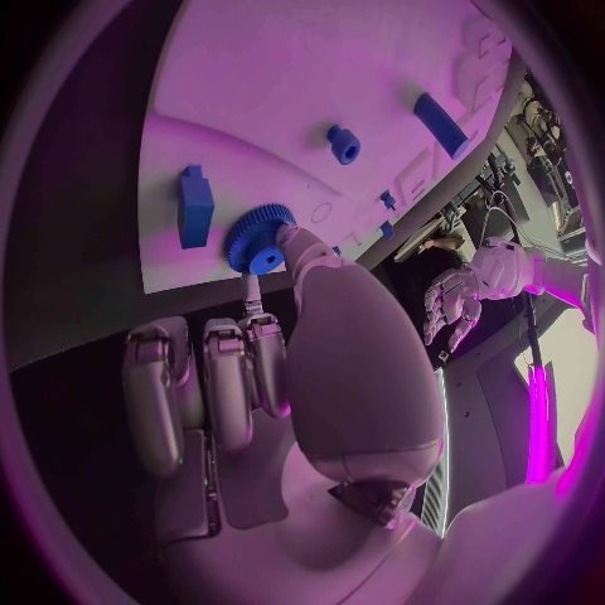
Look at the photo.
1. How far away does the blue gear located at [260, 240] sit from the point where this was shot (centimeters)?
11.6 cm
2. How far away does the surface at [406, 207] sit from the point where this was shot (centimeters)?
25.6 cm
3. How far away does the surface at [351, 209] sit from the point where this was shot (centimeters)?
17.7 cm
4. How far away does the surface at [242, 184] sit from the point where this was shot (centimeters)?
8.6 cm
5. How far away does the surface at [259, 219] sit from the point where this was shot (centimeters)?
10.7 cm
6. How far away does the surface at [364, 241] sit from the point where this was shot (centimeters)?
30.0 cm
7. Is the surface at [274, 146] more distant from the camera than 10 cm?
no
